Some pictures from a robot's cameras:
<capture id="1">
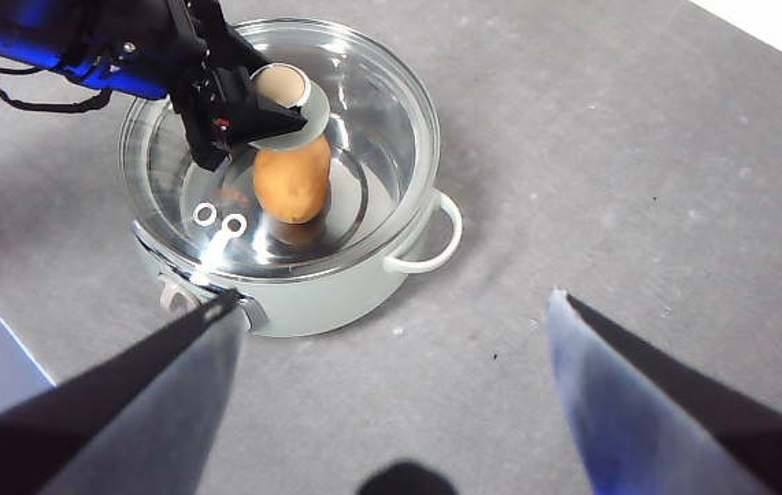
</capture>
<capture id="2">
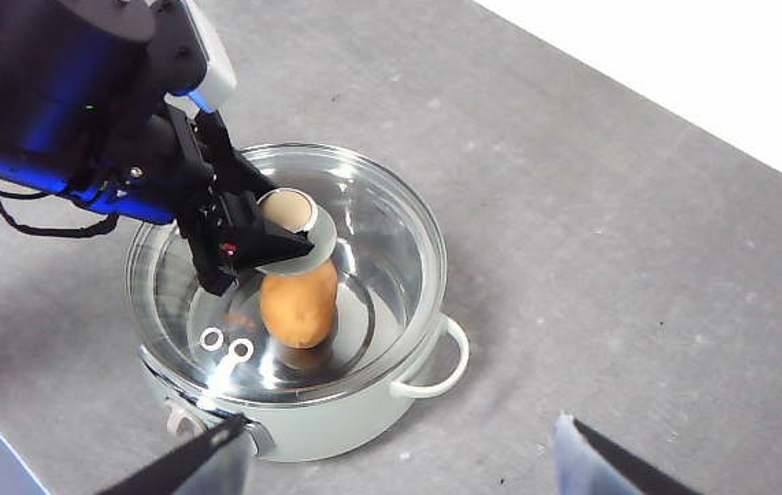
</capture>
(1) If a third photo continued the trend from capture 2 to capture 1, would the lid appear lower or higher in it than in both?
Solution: higher
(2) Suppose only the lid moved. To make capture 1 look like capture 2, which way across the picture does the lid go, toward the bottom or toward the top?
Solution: toward the bottom
